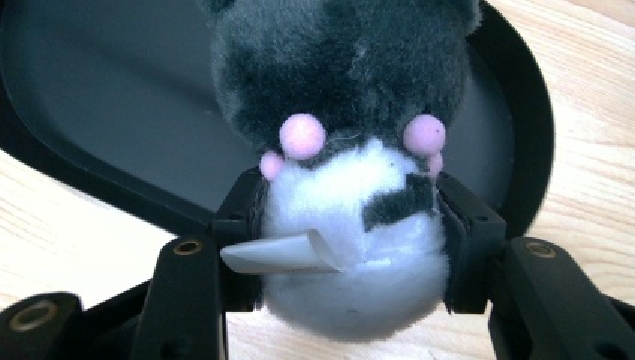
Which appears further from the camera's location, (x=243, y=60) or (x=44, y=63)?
(x=44, y=63)

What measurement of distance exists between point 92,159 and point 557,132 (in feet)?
0.838

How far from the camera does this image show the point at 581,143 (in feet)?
0.569

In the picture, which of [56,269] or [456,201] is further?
[56,269]

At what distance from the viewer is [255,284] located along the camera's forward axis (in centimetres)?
7.5

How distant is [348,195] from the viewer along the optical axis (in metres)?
0.062

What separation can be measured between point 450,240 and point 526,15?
0.551ft

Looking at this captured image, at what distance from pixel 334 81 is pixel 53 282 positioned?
0.673 feet

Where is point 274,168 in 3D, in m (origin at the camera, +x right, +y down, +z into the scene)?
(-0.009, -0.002, 0.073)

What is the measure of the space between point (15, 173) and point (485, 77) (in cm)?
26.4

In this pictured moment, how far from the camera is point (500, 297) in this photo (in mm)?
68

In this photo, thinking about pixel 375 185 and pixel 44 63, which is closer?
pixel 375 185

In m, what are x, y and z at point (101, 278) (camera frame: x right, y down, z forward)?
(-0.119, 0.055, 0.179)

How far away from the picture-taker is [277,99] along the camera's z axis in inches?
2.53

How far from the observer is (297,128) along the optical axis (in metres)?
0.060

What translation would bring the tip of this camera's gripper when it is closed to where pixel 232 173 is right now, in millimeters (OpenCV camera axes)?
(-54, -10, 64)

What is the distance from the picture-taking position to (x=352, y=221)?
2.45 inches

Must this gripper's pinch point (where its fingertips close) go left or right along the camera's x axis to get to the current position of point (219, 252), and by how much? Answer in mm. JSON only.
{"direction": "left", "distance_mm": 30}

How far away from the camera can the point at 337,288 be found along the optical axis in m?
0.064

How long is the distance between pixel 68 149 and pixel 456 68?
203mm

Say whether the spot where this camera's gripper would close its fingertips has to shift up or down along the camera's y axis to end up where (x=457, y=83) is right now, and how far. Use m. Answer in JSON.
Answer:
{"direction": "up", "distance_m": 0.027}

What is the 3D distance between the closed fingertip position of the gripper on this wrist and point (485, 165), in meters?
0.101

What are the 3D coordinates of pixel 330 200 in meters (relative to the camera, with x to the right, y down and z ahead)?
(0.003, 0.004, 0.063)

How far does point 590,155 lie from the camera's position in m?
0.173
